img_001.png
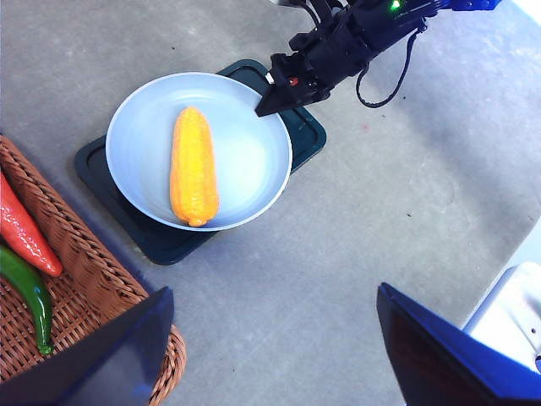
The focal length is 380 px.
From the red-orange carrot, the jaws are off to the right as seen in the photo.
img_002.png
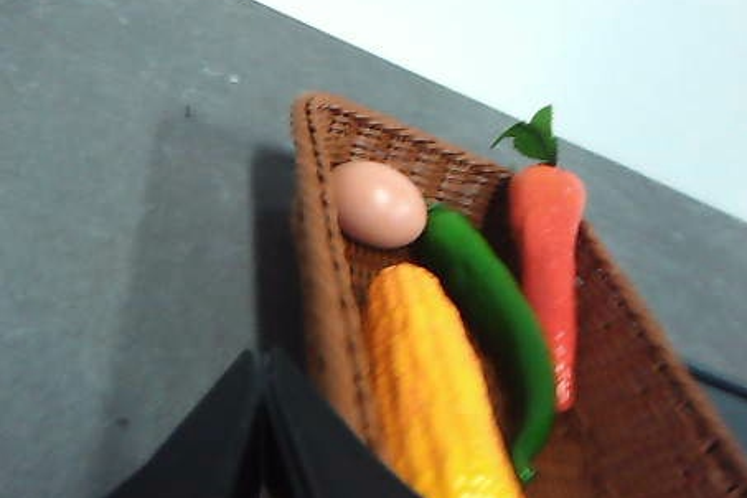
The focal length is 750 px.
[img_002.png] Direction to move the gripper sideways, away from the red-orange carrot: left.
